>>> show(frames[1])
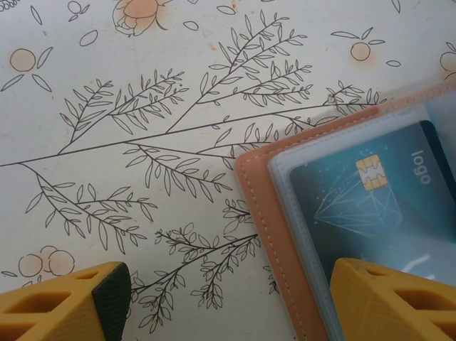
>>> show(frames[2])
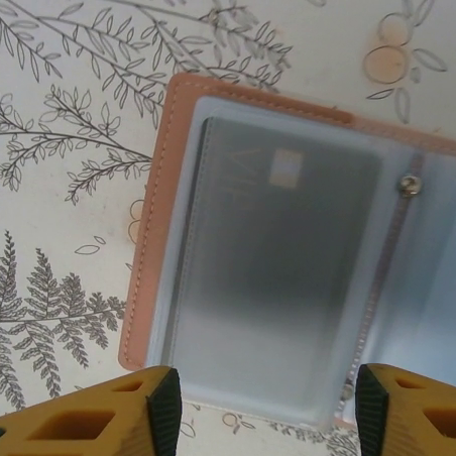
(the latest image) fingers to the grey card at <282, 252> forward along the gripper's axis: 0.04 meters
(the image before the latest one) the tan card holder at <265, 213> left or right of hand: right
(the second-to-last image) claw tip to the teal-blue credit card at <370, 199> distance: 0.05 meters
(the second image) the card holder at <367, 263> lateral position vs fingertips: 0.03 meters right
